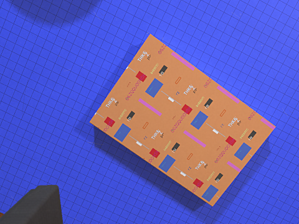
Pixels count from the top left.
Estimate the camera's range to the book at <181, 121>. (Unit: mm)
Roughly 345 millimeters from the viewpoint.

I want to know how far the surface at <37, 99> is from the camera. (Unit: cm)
Depth: 37.7 centimeters.

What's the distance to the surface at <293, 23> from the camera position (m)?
About 0.337 meters.

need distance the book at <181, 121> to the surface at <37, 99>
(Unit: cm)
That's roughly 21.8 centimeters.

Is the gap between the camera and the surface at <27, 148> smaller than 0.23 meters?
No

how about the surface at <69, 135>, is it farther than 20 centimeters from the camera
Yes

